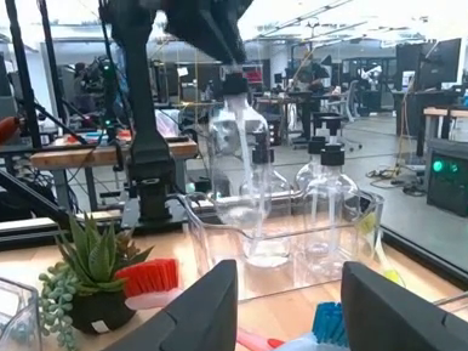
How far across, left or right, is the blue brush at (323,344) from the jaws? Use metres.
I'd say 0.051 m right.
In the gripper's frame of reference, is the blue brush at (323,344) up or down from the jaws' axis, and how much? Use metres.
You'd move 0.164 m down.
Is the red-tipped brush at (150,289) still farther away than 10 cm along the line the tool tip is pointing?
Yes
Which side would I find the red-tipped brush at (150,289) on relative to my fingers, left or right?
It's left for the red-tipped brush at (150,289).
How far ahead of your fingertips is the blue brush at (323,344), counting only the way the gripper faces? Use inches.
7.1 in ahead.
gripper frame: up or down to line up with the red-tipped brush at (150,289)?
It's down.
